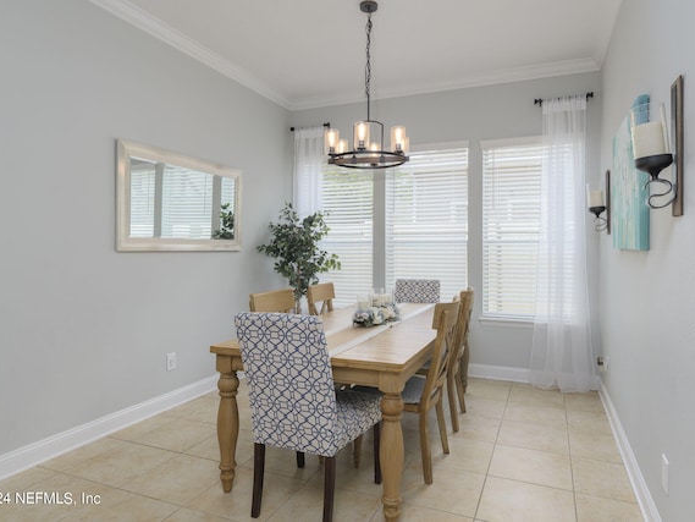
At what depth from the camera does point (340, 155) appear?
119 inches

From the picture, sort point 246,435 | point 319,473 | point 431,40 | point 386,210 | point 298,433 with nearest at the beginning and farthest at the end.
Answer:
point 298,433, point 319,473, point 246,435, point 431,40, point 386,210

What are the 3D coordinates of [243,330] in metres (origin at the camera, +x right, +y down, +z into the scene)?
(-0.45, 0.31, 1.99)

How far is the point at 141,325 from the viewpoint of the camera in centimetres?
340

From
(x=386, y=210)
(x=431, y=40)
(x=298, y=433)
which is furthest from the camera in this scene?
(x=386, y=210)

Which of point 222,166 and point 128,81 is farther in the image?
point 222,166

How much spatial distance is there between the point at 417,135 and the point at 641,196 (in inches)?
112

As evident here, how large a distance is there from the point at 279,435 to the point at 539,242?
3.08 meters

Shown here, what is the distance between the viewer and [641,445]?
2.23 m

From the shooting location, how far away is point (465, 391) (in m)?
3.97

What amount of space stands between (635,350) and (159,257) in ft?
10.7

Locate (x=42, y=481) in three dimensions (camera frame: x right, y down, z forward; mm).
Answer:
(-1663, 1198, 2494)

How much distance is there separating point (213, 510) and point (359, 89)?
4058 millimetres

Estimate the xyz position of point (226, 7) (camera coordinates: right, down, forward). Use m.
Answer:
(-0.86, -1.79, 3.22)

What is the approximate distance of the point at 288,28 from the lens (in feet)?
11.5

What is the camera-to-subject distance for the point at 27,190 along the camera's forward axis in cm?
263

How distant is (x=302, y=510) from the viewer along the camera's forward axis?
7.15 feet

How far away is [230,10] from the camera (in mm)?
3248

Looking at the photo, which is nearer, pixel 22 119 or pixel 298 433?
pixel 298 433

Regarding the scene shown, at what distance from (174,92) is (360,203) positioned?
2.14 meters

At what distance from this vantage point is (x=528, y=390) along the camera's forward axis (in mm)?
3995

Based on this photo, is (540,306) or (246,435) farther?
(540,306)

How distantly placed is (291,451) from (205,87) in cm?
309
